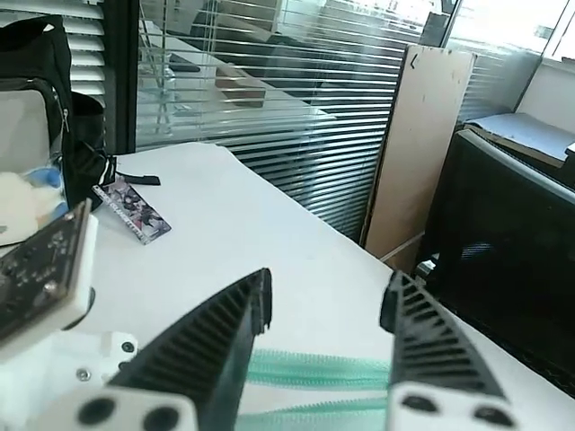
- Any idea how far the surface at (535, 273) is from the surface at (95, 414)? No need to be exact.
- 64 cm.
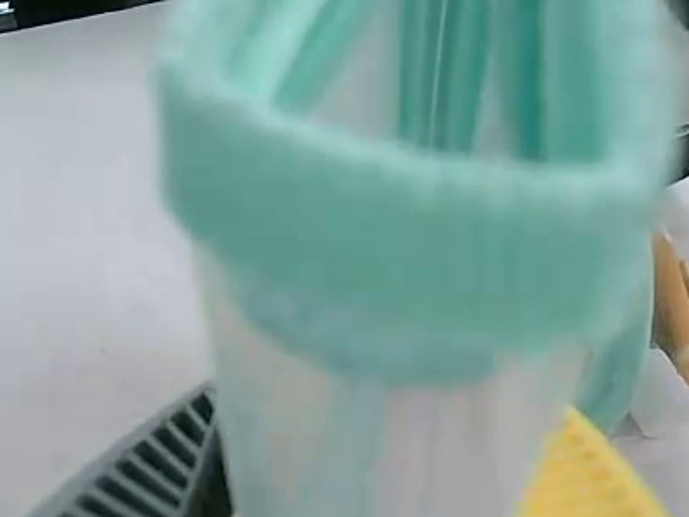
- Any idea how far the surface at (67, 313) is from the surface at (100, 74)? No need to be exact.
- 16 cm.
